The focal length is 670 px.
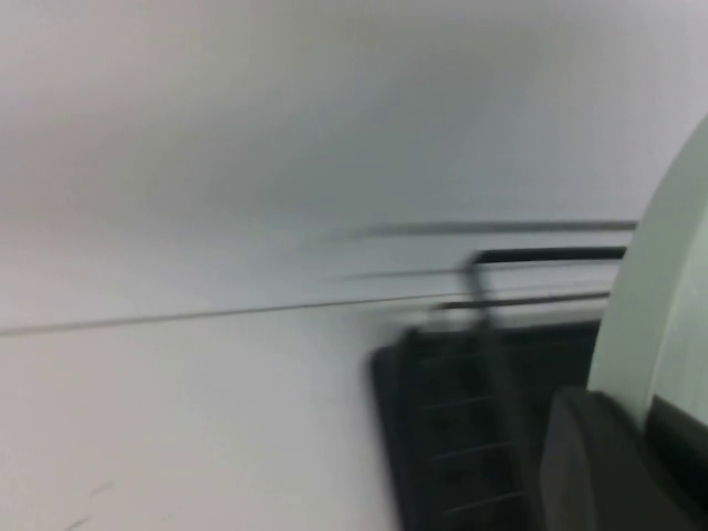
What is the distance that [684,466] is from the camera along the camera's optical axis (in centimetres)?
8.9

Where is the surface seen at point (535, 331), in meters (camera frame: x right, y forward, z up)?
(0.134, 0.483, -0.041)

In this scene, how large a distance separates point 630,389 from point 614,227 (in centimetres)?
44.4

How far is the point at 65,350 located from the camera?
15.02 inches

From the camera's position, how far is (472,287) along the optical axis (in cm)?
48.7

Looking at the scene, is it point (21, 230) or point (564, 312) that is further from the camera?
point (564, 312)

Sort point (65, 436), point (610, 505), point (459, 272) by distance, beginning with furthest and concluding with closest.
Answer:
point (459, 272) > point (65, 436) > point (610, 505)

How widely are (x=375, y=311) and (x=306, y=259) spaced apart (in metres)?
0.063

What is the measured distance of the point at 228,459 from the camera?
380 millimetres

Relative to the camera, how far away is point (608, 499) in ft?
0.248

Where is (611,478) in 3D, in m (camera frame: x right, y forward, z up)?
(0.031, 0.080, -0.024)

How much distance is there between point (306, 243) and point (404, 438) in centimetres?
13.6

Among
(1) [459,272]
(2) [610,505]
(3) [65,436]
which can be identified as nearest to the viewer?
(2) [610,505]

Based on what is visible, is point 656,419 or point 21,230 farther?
point 21,230

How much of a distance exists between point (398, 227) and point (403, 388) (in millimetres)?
107

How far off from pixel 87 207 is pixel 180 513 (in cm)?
17.5

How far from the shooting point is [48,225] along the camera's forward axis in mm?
372

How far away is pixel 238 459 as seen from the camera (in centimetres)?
38.1

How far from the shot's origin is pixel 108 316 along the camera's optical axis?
0.385 m

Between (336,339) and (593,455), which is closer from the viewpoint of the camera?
(593,455)

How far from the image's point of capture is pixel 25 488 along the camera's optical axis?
34.1cm

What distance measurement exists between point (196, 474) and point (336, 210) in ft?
0.583

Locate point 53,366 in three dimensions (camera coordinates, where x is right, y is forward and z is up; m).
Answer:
(-0.165, 0.375, -0.051)
